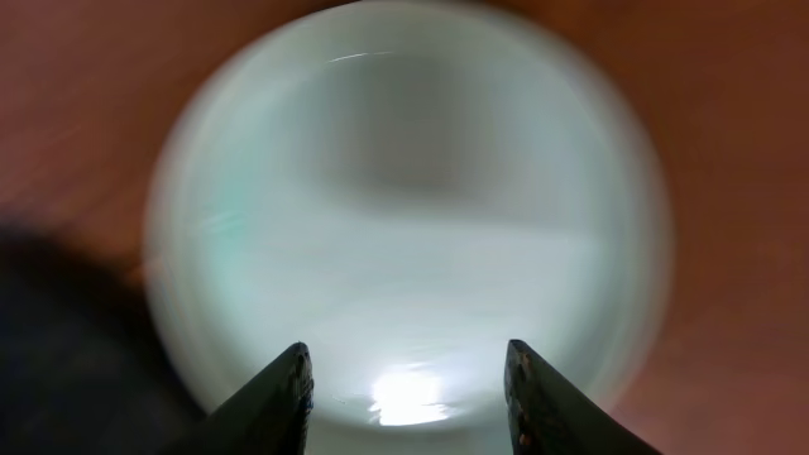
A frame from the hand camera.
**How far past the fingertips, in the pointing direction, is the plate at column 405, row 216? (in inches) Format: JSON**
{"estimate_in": 3.5}

